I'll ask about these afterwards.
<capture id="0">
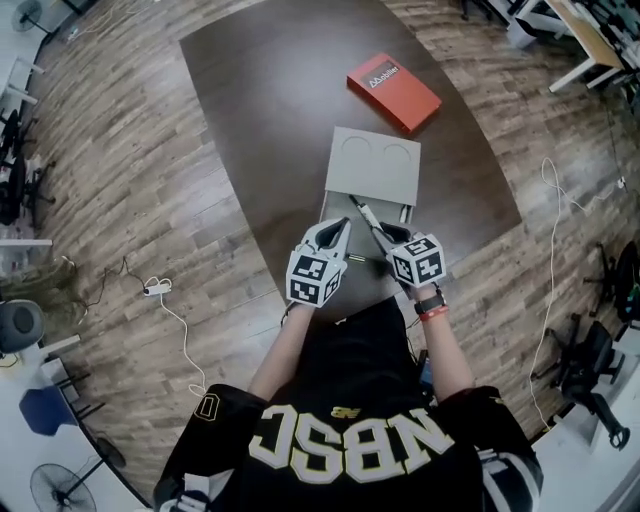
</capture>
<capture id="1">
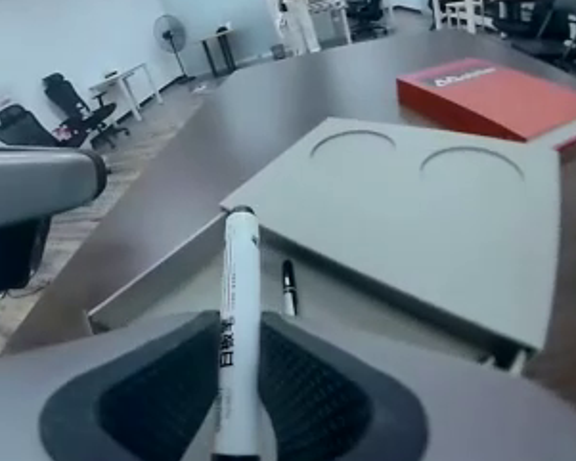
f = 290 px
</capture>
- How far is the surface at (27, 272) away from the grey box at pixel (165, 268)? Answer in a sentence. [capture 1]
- As the crow flies, the surface at (27, 272) to the grey box at pixel (165, 268) is 0.114 m.
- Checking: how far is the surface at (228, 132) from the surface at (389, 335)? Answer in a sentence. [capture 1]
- The real-world distance between the surface at (228, 132) and the surface at (389, 335) is approximately 0.446 m.
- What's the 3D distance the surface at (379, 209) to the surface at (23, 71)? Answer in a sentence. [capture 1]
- The surface at (379, 209) and the surface at (23, 71) are 4.153 m apart.
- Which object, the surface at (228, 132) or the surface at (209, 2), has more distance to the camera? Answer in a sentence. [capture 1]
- When the surface at (228, 132) and the surface at (209, 2) are compared by camera distance, the farther is the surface at (209, 2).
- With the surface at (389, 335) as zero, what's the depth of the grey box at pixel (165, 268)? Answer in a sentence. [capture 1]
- Taking the surface at (389, 335) as the reference, the grey box at pixel (165, 268) is farther away by 0.050 m.
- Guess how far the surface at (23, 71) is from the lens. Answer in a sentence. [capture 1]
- In camera coordinates, the surface at (23, 71) has a depth of 2.227 m.
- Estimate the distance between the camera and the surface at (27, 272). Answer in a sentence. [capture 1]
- As far as I can tell, the surface at (27, 272) is 0.125 m from the camera.
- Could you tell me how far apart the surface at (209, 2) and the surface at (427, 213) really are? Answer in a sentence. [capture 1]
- As the crow flies, the surface at (209, 2) to the surface at (427, 213) is 6.011 m.
